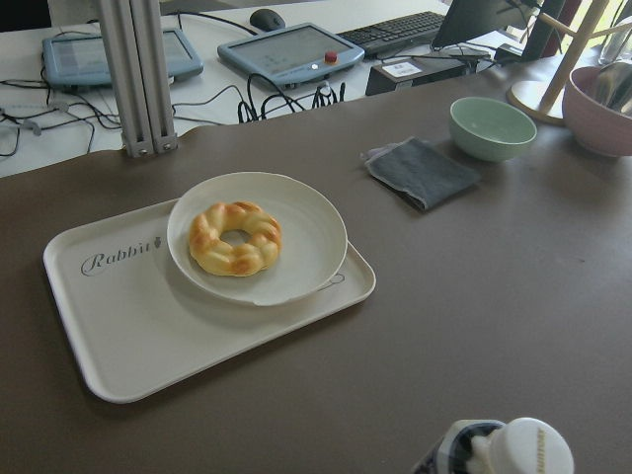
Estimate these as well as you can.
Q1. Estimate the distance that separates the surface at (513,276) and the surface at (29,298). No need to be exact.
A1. 559 mm.

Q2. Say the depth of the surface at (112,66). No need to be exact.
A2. 549 mm.

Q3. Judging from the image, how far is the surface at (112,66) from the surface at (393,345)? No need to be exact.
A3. 460 mm.

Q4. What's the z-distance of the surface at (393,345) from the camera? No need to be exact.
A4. 484 mm.

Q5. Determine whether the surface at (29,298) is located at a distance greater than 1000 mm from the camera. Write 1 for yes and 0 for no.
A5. 0

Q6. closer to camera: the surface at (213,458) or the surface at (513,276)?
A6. The surface at (213,458).

